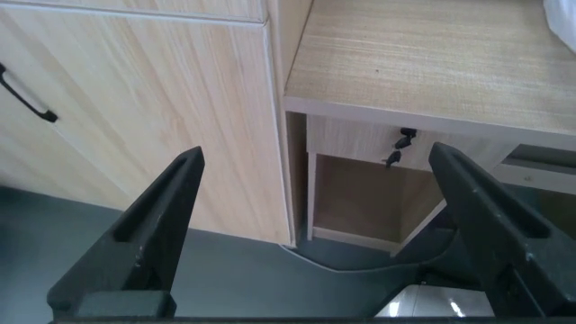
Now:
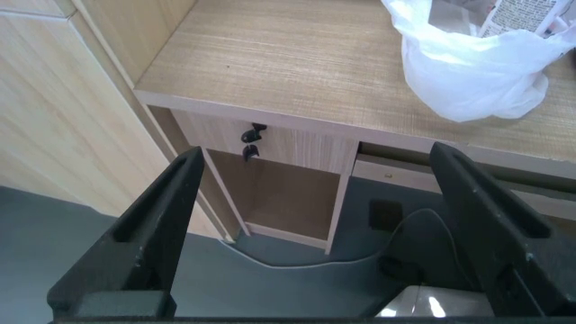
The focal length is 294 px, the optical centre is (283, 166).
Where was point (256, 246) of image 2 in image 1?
[320, 250]
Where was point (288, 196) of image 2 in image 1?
[353, 199]
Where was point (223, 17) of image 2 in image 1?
[349, 18]
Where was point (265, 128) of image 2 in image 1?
[415, 133]
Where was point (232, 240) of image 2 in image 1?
[295, 245]
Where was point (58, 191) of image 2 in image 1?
[121, 201]
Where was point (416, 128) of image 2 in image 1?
out of view
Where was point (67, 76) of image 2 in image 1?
[219, 84]
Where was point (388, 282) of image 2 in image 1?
[458, 282]
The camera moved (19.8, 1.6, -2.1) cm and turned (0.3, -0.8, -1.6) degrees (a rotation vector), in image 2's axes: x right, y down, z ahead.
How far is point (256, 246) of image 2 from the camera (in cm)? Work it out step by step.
Same point in image 1: (320, 250)
Lens distortion: small
Without the rotation = (320, 250) rotated by (-0.3, 0.8, 1.6) degrees = (322, 253)
Shift in x = 322 - 256 = 66 px
Pixels from centre = 322 - 283 = 39 px
Depth = (focal length * move right - pixels from centre * move ahead) / shift = (294 * 19.8 - 39 * (-2.1)) / 66 = (5821.2 - (-81.9)) / 66 = 5903.1 / 66 = 89.4 cm
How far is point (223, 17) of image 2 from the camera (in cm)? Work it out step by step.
Same point in image 1: (349, 18)
Lens distortion: small
Without the rotation = (349, 18) rotated by (-0.3, 0.8, 1.6) degrees = (357, 21)
Shift in x = 357 - 223 = 134 px
Pixels from centre = 357 - 283 = 74 px
Depth = (focal length * move right - pixels from centre * move ahead) / shift = (294 * 19.8 - 74 * (-2.1)) / 134 = (5821.2 - (-155.4)) / 134 = 5976.6 / 134 = 44.6 cm
